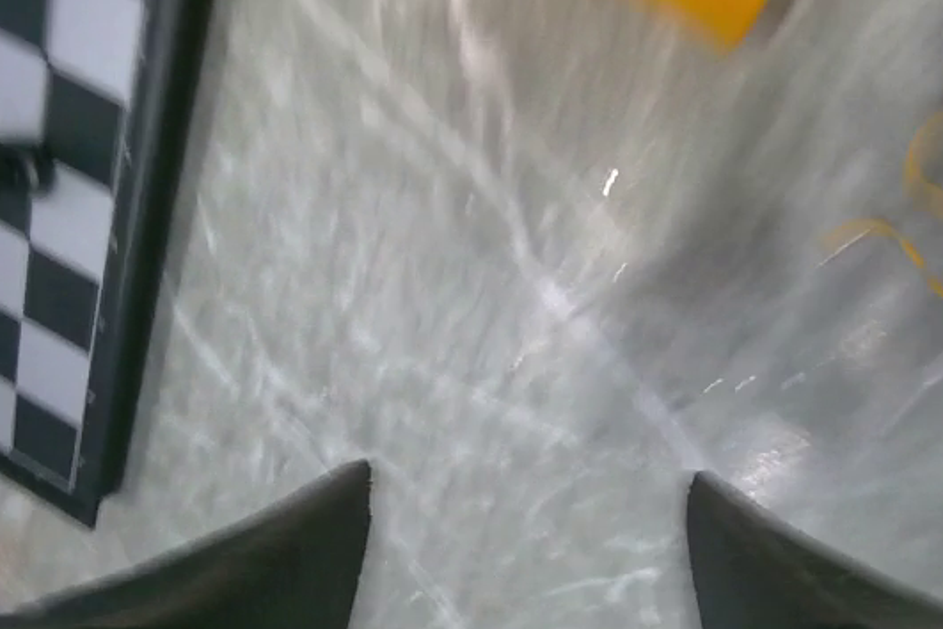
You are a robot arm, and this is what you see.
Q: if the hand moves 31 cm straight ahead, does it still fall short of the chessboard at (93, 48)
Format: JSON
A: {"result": false}
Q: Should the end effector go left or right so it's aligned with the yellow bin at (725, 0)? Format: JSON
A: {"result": "right"}
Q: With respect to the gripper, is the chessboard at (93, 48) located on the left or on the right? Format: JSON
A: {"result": "left"}
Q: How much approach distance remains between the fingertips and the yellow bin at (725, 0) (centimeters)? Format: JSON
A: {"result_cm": 10.3}
